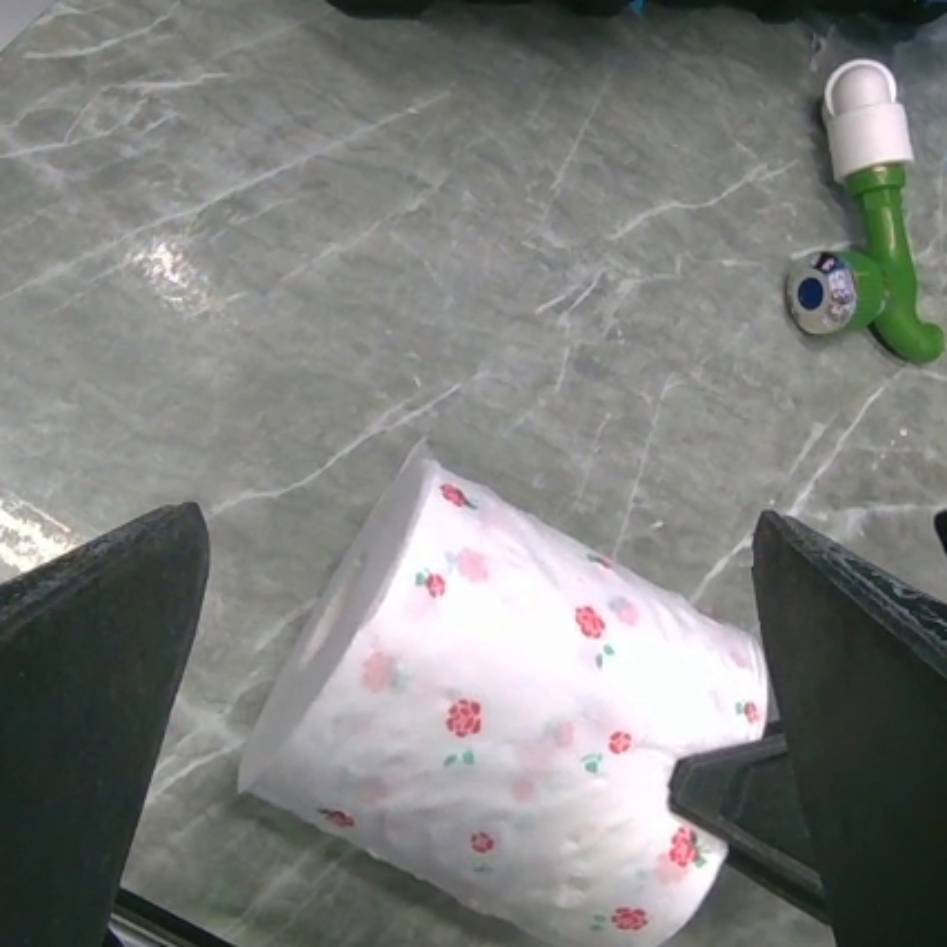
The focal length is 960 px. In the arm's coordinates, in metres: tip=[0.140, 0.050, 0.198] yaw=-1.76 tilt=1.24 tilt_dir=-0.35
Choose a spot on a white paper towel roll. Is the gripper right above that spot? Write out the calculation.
White paper towel roll: pixel (507, 681)
Spot straight below the gripper: (234, 633)
Offset right in the picture ≈ 0.047 m
Offset up in the picture ≈ -0.017 m
Picture right, in the arm's axes = (cos(yaw), sin(yaw)) = (cos(-1.76), sin(-1.76)) = (-0.188, -0.982)
Picture up, in the arm's axes = (-sin(yaw), cos(yaw)) = (0.982, -0.188)
Move = offset right · picture right + offset up · picture up = 0.047 · (-0.188, -0.982) + (-0.017) · (0.982, -0.188) = (-0.026, -0.043) m
Goal = tip + move = (0.140, 0.050) + (-0.026, -0.043) = (0.114, 0.007) m
Length of the move = √((-0.026)² + (-0.043)²) = 0.050 m
Lined up (within 0.02 m)? 0.050 ≥ 0.02, so no
